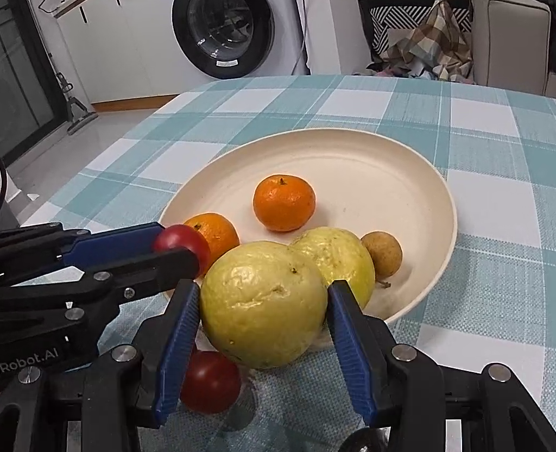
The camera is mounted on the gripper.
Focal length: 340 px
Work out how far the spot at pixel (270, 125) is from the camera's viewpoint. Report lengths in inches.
15.0
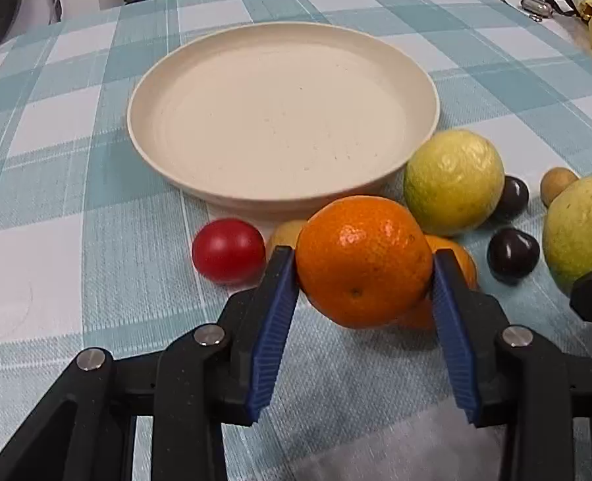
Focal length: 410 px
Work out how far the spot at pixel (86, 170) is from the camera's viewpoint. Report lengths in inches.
10.0
